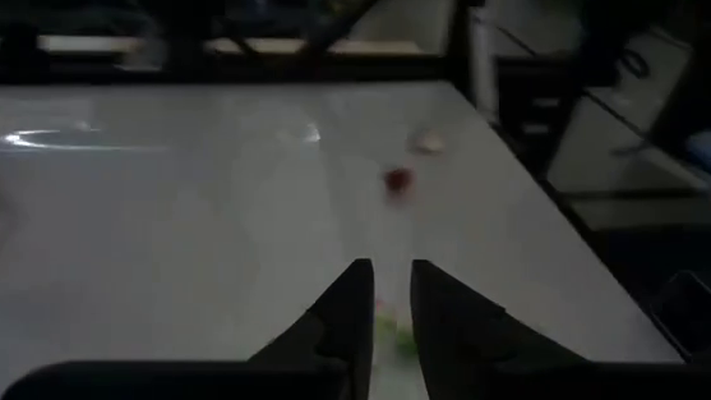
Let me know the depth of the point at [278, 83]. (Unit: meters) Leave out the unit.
0.555
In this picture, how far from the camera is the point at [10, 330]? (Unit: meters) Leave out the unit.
0.258
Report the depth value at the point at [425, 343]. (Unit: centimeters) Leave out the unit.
9.0
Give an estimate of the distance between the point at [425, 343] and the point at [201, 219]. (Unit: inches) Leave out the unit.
11.7
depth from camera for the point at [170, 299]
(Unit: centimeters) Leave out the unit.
28.4
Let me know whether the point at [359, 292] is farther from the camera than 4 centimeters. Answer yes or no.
yes
